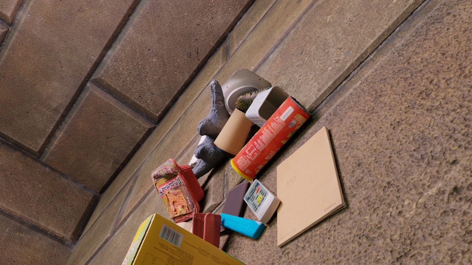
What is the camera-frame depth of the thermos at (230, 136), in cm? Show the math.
Edges: (244, 113), (220, 150)
Actual size across the view ~ 12.8 cm
Size in pixels = sqrt((244 - 220)**2 + (150 - 113)**2) = 44 px
Focal length ~ 340 px
Distance = focal length * actual size / size in pixels = 340 * 12.8 / 44 = 98.9 cm
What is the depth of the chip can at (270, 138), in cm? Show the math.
Edges: (300, 104), (239, 174)
Actual size across the view ~ 21.9 cm
Size in pixels = sqrt((300 - 239)**2 + (174 - 104)**2) = 93 px
Distance = focal length * actual size / size in pixels = 340 * 21.9 / 93 = 80.1 cm
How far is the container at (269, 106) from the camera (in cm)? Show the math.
Edges: (280, 87), (251, 121)
Actual size across the view ~ 11.5 cm
Size in pixels = sqrt((280 - 251)**2 + (121 - 87)**2) = 45 px
Distance = focal length * actual size / size in pixels = 340 * 11.5 / 45 = 86.9 cm
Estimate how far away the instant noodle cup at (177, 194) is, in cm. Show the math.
Edges: (163, 162), (191, 217)
Actual size across the view ~ 19.1 cm
Size in pixels = sqrt((191 - 163)**2 + (217 - 162)**2) = 62 px
Distance = focal length * actual size / size in pixels = 340 * 19.1 / 62 = 104.7 cm
